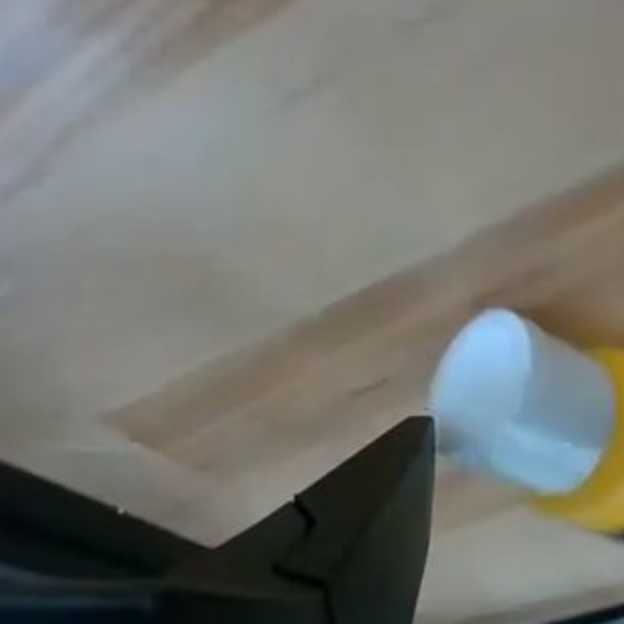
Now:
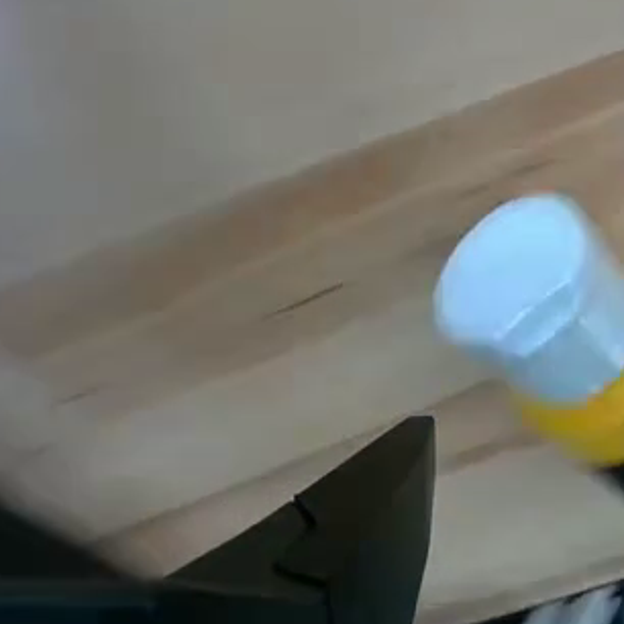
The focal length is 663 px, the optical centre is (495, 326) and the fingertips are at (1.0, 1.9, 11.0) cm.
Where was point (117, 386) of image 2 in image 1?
[230, 458]
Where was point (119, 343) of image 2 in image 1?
[224, 430]
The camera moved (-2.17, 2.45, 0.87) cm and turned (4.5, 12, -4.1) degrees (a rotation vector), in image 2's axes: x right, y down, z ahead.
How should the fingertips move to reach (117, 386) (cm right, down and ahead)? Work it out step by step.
In image 1: (230, 458)
Lens distortion: small
Corrected for the turn = (230, 458) rotated by (-4.5, -12, 4.1) degrees = (31, 505)
Disparity in y = 505 − 386 = 119 px
Pixels from centre = 505 − 326 = 179 px
Depth = (focal length × move down − pixels from centre × move ahead) ÷ disparity = (663 × 2.45 − 179 × 0.87) ÷ 119 = (1624.35 − 155.73) ÷ 119 = 1468.62 ÷ 119 = 12.3 cm
Right of the camera = (x − centre x) × depth ÷ focal length = (117 − 495) × 12.3 ÷ 663 = -7.0 cm
Down from the camera = (y − centre y) × depth ÷ focal length = (386 − 326) × 12.3 ÷ 663 = 1.1 cm
From the fingertips = (right, down, depth) − fingertips = (-7.0, 1.1, 12.3) − (1.0, 1.9, 11.0) = (-8.0, -0.8, 1.3) cm
Would the fingertips close on that exact spot? no
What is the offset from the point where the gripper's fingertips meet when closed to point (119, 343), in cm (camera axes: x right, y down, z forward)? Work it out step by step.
In image 1: (224, 430)
Lens distortion: small
Corrected for the turn = (224, 430) rotated by (-4.5, -12, 4.1) degrees = (28, 472)
Disparity in y = 472 − 343 = 129 px
Pixels from centre = 472 − 326 = 146 px
Depth = (focal length × move down − pixels from centre × move ahead) ÷ disparity = (663 × 2.45 − 146 × 0.87) ÷ 129 = (1624.35 − 127.02) ÷ 129 = 1497.33 ÷ 129 = 11.6 cm
Right of the camera = (x − centre x) × depth ÷ focal length = (119 − 495) × 11.6 ÷ 663 = -6.6 cm
Down from the camera = (y − centre y) × depth ÷ focal length = (343 − 326) × 11.6 ÷ 663 = 0.3 cm
From the fingertips = (right, down, depth) − fingertips = (-6.6, 0.3, 11.6) − (1.0, 1.9, 11.0) = (-7.6, -1.6, 0.6) cm
Would the fingertips close on that exact spot? no
